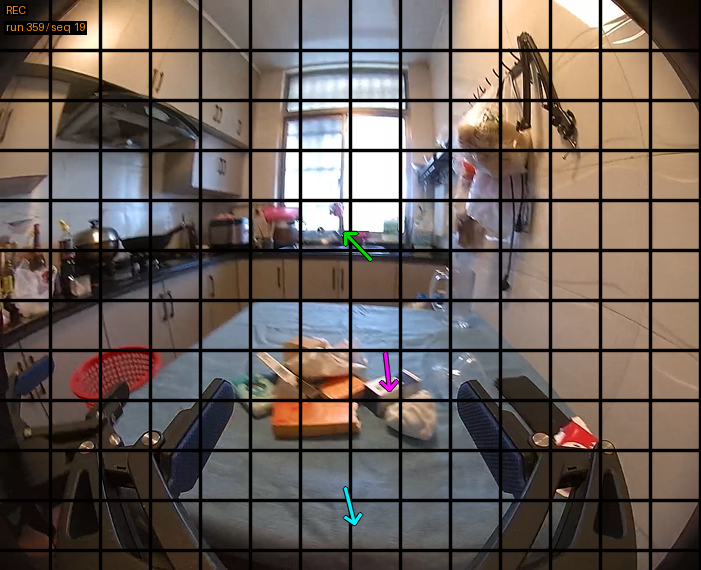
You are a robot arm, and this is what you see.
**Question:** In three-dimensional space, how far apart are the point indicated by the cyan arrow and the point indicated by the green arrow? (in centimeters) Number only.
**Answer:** 205.8

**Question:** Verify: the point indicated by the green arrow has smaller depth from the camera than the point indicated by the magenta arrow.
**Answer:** No

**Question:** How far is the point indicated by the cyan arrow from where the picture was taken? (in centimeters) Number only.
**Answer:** 17.2

